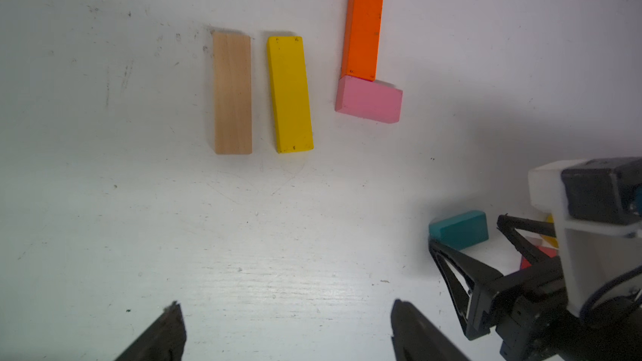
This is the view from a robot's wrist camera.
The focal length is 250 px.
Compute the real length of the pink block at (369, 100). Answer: 0.061 m
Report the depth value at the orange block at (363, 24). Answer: 0.225 m
